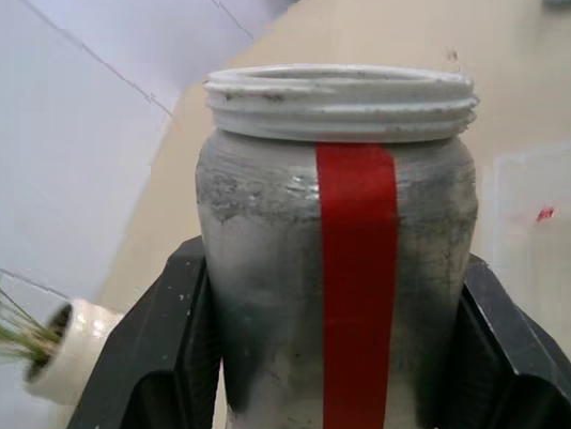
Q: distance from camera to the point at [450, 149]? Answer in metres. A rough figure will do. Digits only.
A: 0.06
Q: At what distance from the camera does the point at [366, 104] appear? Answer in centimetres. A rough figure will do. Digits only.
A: 6
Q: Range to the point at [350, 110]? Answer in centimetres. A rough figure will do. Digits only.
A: 6
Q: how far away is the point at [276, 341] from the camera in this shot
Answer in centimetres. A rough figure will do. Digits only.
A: 6
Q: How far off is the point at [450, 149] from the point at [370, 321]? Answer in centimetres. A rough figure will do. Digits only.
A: 3
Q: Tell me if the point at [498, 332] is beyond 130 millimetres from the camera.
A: no
